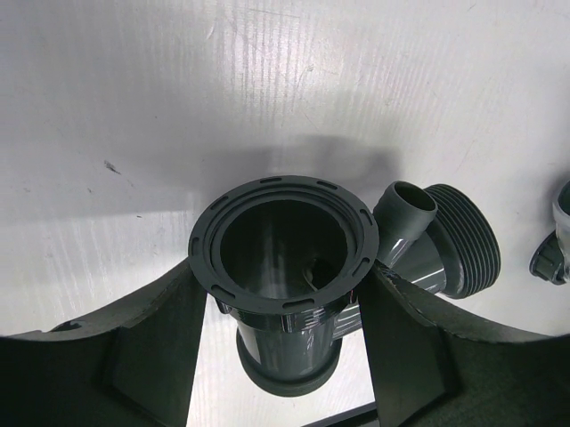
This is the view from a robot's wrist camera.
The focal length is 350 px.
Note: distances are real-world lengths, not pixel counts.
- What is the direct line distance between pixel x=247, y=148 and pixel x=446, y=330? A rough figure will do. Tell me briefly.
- From pixel x=247, y=148 to pixel x=446, y=330 it is 0.12 m.
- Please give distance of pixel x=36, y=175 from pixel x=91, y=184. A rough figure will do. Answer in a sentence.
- The segment joining pixel x=36, y=175 and pixel x=91, y=184 has a length of 0.02 m.
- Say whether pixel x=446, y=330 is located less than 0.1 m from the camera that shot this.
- Yes.
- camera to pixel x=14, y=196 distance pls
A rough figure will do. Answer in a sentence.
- Seen from the camera, pixel x=14, y=196 lies at a depth of 0.14 m.
